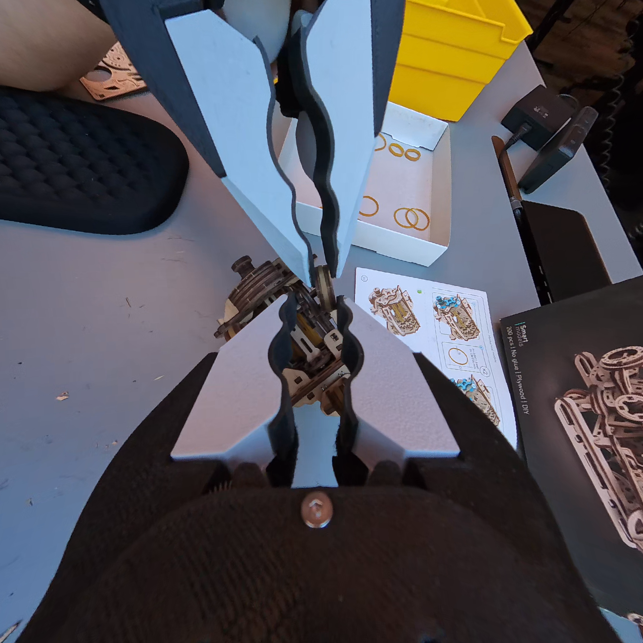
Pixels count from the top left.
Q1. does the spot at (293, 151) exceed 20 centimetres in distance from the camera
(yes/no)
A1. yes

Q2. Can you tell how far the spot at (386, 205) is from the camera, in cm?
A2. The depth is 29.7 centimetres.

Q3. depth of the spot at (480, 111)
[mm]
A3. The spot at (480, 111) sits about 407 millimetres away.

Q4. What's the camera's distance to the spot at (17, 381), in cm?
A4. Its depth is about 17.5 centimetres.

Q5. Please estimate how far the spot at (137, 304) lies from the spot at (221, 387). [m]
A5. Close to 0.172 metres.

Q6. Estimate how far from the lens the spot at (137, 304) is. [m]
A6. Roughly 0.208 metres from the viewpoint.

